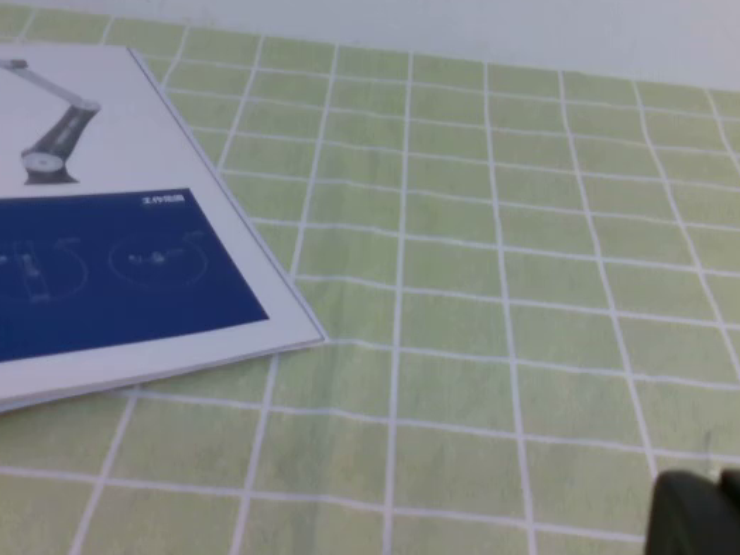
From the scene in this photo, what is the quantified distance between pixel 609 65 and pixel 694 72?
0.185ft

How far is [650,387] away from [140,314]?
21.4 centimetres

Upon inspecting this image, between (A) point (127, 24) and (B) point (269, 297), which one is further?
(A) point (127, 24)

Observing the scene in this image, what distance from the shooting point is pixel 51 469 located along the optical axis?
292 mm

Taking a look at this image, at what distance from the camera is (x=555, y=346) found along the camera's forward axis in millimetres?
374

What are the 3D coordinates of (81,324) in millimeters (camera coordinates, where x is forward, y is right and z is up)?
(339, -114, -18)

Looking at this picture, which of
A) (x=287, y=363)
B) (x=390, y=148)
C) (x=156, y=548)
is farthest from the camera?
(x=390, y=148)

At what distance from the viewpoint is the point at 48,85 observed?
19.12 inches

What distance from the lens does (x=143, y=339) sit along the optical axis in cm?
33.8

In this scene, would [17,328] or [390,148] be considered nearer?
[17,328]

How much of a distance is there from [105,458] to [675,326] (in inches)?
10.02

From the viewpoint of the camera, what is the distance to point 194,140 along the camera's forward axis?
46.9 cm

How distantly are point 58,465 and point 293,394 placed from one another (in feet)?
0.288

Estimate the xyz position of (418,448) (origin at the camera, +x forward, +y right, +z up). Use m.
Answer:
(0.321, 0.018, -0.064)

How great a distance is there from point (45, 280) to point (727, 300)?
311mm

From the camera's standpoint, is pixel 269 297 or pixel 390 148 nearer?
pixel 269 297

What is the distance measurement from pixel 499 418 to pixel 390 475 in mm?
55

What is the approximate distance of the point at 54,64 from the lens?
50.6 cm

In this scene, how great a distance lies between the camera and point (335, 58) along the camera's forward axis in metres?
0.567

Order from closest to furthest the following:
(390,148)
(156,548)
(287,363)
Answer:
(156,548) → (287,363) → (390,148)

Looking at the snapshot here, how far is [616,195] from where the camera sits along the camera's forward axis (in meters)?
0.474

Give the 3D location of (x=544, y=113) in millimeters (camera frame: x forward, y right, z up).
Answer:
(538, 108, 102)

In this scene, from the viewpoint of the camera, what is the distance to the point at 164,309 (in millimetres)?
354
